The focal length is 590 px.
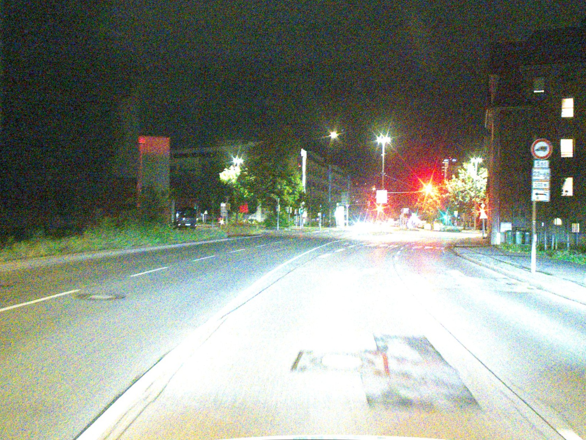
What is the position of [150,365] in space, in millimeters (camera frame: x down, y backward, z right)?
(1466, -6298, -1503)

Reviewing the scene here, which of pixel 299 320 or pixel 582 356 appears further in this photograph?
pixel 299 320

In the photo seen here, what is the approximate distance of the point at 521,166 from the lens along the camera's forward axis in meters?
43.6

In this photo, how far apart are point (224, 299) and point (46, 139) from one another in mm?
26233

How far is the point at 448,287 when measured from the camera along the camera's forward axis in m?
14.6

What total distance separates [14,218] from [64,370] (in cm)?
3894

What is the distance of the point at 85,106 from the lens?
34565mm

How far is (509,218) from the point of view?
43.9m

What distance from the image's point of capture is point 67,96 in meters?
34.1

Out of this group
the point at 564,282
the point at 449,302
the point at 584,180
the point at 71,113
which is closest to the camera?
the point at 449,302

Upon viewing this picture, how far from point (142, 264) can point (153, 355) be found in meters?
12.9

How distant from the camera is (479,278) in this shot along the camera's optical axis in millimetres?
17364

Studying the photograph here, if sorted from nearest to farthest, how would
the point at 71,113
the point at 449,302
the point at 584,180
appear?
the point at 449,302 → the point at 71,113 → the point at 584,180

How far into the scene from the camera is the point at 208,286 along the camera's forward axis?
551 inches

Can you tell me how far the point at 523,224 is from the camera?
44.1 m

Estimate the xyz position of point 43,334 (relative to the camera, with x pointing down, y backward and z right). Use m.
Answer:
(1.43, -7.84, -3.26)

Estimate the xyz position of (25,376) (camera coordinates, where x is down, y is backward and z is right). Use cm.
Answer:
(144, -583, -260)

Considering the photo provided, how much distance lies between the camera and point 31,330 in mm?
8066

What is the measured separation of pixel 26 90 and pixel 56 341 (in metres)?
30.4

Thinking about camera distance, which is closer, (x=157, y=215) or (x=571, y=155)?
(x=157, y=215)

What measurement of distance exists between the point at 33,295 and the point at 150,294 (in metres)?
2.17

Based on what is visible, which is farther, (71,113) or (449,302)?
(71,113)

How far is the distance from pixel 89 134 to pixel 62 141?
165 centimetres
